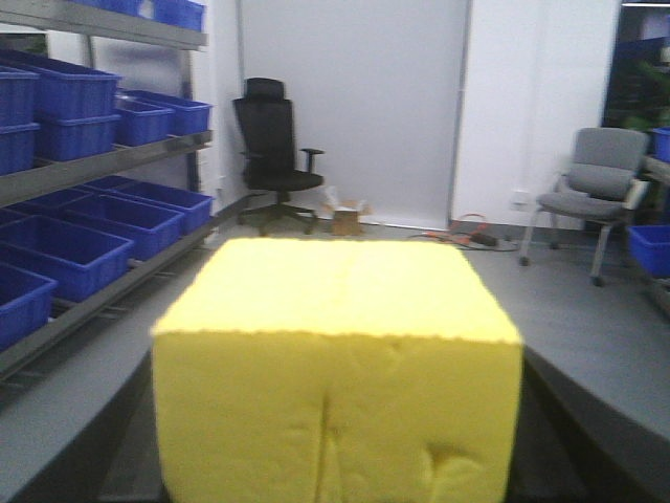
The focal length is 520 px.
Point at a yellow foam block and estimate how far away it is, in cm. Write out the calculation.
Location: (335, 347)
Edge pixels: (152, 369), (520, 369)
Span in pixels = 520 - 152 = 368 px
Real span ≈ 5.2 cm
Depth = focal length × real span / span in pixels = 520 × 5.2 / 368 = 7.3 cm
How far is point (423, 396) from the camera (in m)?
0.074
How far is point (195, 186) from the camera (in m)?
3.314
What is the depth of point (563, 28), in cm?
340.8
